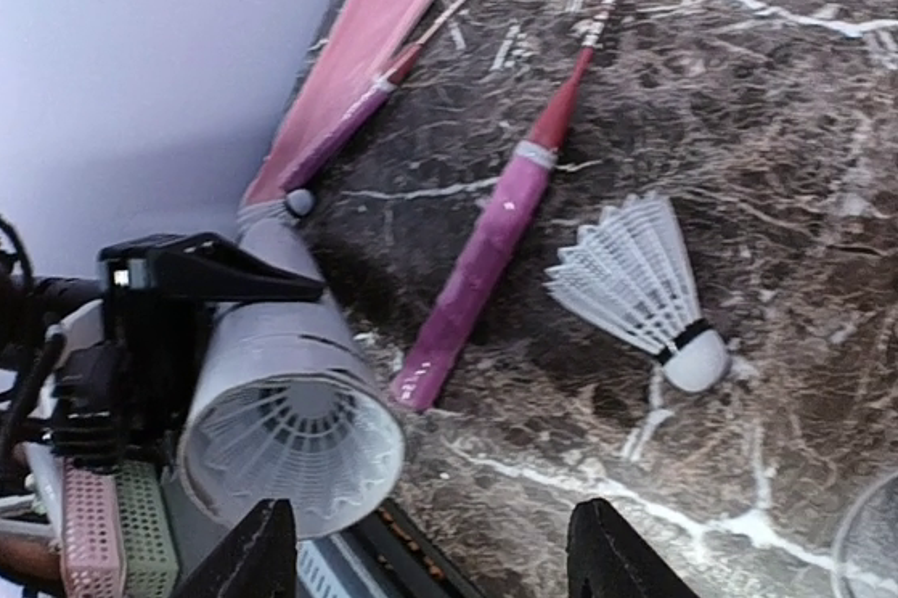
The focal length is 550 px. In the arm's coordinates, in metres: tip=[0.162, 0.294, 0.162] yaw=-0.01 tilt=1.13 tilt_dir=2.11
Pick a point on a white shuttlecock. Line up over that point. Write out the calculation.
White shuttlecock: at (625, 278)
Where the gripper would land: (720, 482)
Offset right in the image ≈ -0.014 m
Offset up in the image ≈ 0.083 m
Image right, in the arm's axes = (cos(yaw), sin(yaw)) = (cos(-0.01), sin(-0.01)) = (1.000, -0.010)
Image up, in the arm's axes = (-sin(yaw), cos(yaw)) = (0.010, 1.000)
Move = offset right × image right + offset up × image up = -0.014 × (1.000, -0.010) + 0.083 × (0.010, 1.000) = (-0.013, 0.083) m
New position = tip + move = (0.162, 0.294) + (-0.013, 0.083) = (0.149, 0.377) m
Distance to move = √((-0.013)² + 0.083²) = 0.084 m
Lined up already (within 0.02 m)? 0.084 ≥ 0.02, so no
